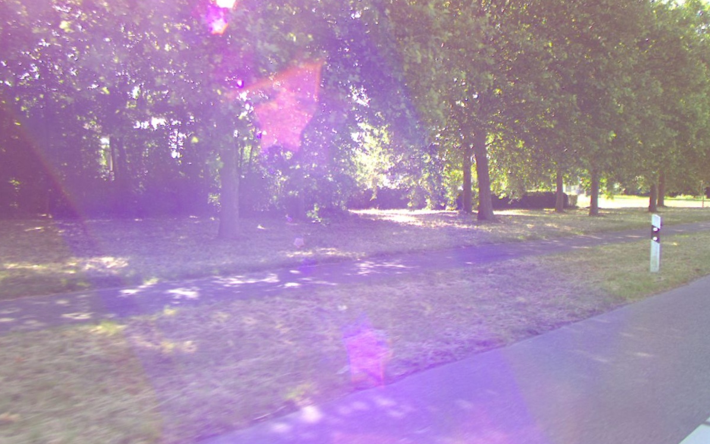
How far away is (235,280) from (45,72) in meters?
16.8

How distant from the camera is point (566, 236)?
20683mm

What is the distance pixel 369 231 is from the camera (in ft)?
71.5

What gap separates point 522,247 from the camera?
1672cm

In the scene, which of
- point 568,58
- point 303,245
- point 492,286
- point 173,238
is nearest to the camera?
point 492,286

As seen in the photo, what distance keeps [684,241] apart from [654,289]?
9.45 m

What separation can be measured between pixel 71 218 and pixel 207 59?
16.1 meters

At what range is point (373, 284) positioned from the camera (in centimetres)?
939

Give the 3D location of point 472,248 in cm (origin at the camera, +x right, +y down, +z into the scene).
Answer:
(304, 65, 1618)

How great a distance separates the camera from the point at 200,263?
12.0 m

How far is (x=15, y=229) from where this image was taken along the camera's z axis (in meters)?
18.3

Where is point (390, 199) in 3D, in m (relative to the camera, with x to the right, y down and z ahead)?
(2.67, -1.70, 47.14)

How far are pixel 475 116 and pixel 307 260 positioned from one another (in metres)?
13.8

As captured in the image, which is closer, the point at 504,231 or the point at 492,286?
the point at 492,286

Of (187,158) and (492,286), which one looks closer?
(492,286)

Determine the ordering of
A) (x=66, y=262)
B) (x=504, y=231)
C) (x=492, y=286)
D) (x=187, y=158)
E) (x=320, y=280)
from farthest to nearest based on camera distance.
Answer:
(x=187, y=158) → (x=504, y=231) → (x=66, y=262) → (x=320, y=280) → (x=492, y=286)

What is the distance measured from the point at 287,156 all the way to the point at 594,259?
72.8 feet

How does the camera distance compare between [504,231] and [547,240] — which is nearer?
[547,240]

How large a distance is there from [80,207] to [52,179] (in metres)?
1.73

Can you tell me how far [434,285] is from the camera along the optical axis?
9490 millimetres

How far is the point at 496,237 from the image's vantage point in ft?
60.3

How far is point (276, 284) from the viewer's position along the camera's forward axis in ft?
31.8

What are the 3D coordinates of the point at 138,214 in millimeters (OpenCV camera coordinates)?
(-10106, -298, 26579)
